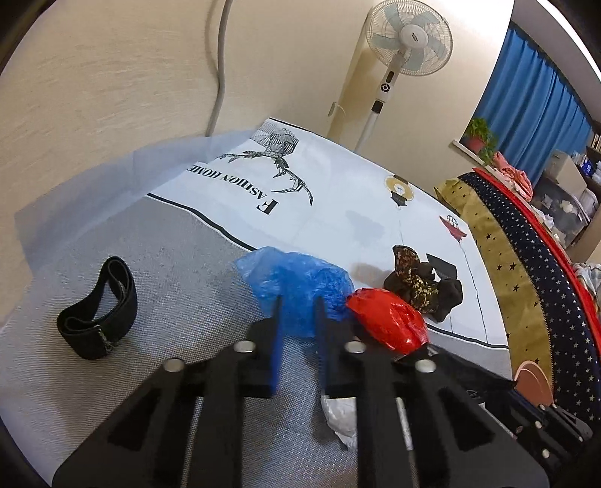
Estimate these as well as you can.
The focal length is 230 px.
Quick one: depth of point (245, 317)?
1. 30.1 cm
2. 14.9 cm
2
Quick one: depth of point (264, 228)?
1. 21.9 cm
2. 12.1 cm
1
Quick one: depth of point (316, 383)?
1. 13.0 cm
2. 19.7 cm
1
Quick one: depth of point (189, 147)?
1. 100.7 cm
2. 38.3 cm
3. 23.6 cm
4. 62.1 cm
3
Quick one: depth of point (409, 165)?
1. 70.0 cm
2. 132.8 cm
2
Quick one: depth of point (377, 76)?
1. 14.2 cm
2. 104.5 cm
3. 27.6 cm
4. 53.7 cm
2
